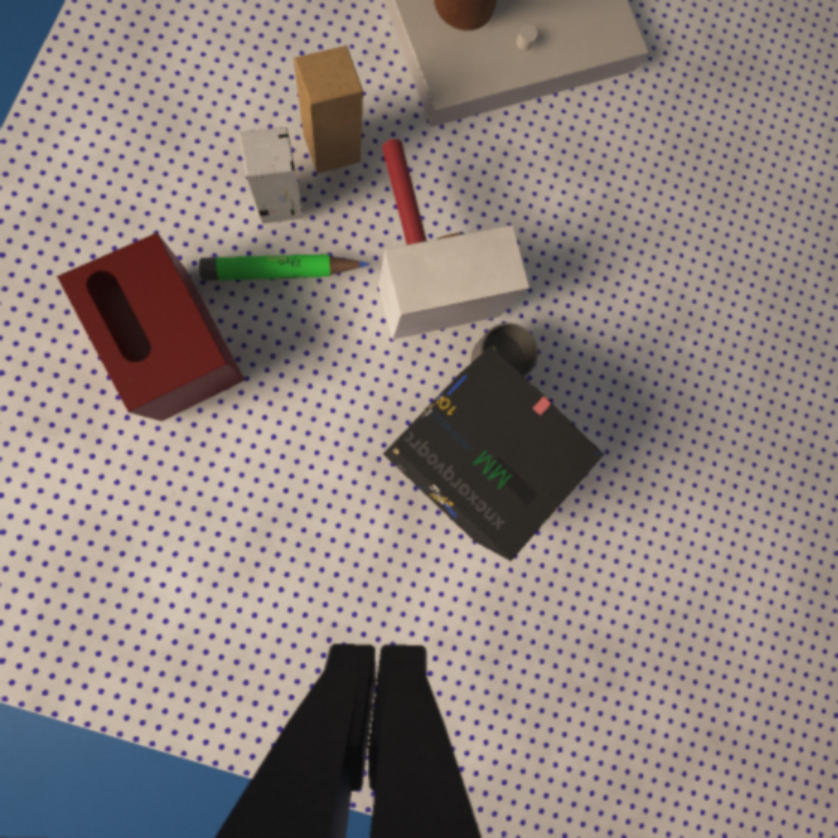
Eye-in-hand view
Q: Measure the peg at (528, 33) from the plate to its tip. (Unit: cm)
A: approximately 0.8 cm
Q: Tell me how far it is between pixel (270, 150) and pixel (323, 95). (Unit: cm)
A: approximately 3.9 cm
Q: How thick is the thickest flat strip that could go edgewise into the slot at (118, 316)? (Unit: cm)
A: approximately 1.5 cm
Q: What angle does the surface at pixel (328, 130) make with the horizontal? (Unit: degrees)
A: approximately 90°
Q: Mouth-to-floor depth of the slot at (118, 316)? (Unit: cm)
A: approximately 1.5 cm
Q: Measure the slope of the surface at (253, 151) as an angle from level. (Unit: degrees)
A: approximately 0°
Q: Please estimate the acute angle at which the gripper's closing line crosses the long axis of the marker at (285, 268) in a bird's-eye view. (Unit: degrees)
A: approximately 5°
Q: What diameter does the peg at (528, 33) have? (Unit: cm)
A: approximately 1.1 cm
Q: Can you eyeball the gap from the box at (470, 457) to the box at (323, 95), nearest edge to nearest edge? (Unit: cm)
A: approximately 14.9 cm
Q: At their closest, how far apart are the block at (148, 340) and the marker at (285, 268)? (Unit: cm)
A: approximately 0.6 cm
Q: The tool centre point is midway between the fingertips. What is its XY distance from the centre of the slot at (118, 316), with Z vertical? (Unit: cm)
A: approximately 17.3 cm
